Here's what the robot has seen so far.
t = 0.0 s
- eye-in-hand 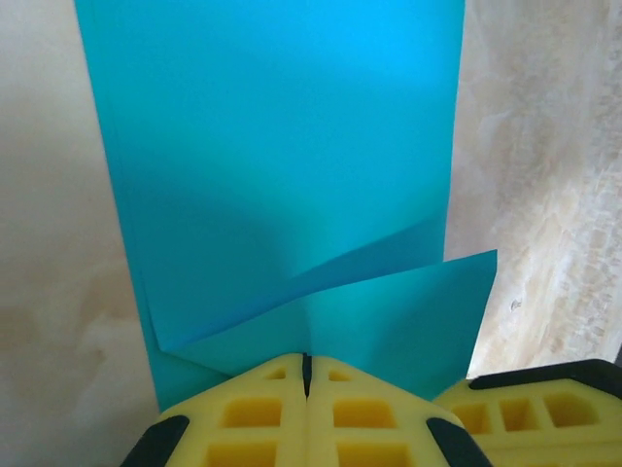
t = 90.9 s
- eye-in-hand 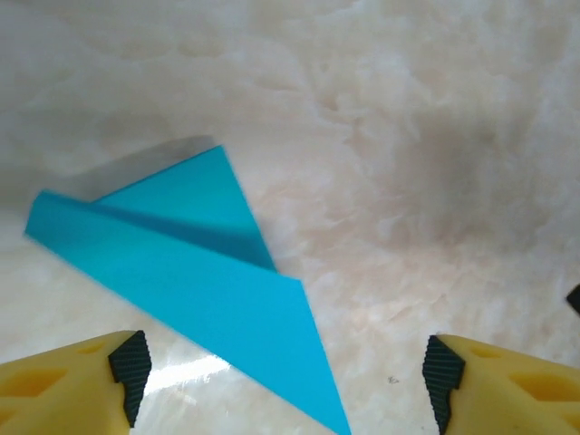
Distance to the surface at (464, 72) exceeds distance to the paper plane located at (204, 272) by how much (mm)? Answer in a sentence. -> Depth-wise, the surface at (464, 72) exceeds the paper plane located at (204, 272) by 98 mm.
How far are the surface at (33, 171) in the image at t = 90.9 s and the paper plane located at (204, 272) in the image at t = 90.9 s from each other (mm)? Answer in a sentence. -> distance from the surface at (33, 171) in the image at t = 90.9 s to the paper plane located at (204, 272) in the image at t = 90.9 s is roughly 73 mm
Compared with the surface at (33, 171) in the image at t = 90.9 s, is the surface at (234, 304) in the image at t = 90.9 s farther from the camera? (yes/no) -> yes
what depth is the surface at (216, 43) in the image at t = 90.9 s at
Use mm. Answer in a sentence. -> The surface at (216, 43) in the image at t = 90.9 s appears at a camera distance of 158 mm.
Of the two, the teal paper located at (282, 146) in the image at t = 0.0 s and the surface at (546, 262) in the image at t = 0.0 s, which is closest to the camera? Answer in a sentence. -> The teal paper located at (282, 146) in the image at t = 0.0 s and the surface at (546, 262) in the image at t = 0.0 s differ in depth, and the closer of them is the teal paper located at (282, 146) in the image at t = 0.0 s.
